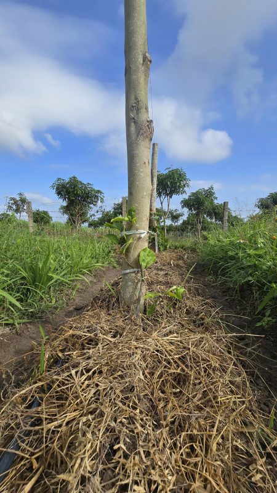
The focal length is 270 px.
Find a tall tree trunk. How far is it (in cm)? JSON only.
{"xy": [154, 183], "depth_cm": 478.4}
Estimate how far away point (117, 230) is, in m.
1.768
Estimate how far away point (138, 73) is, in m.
1.731
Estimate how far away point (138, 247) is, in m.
1.761
